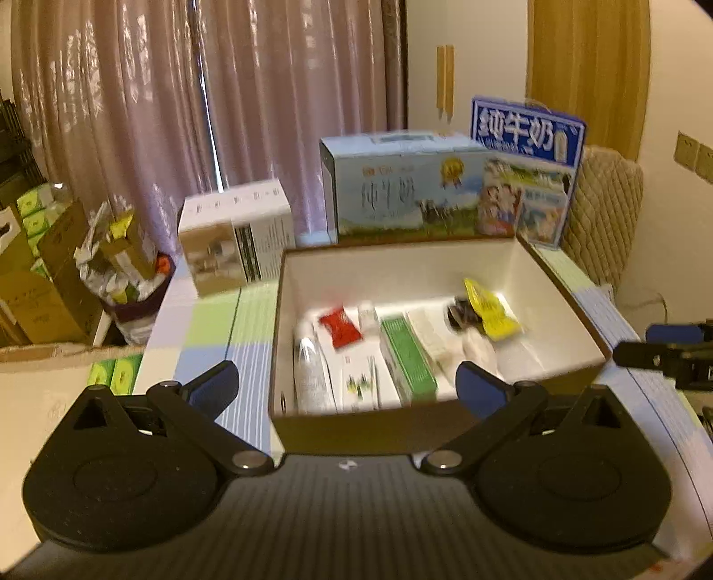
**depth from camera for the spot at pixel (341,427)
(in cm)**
25.9

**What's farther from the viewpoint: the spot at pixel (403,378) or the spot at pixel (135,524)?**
spot at pixel (403,378)

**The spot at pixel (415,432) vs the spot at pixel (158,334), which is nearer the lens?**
spot at pixel (415,432)

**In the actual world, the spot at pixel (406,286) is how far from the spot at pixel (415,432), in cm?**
24.9

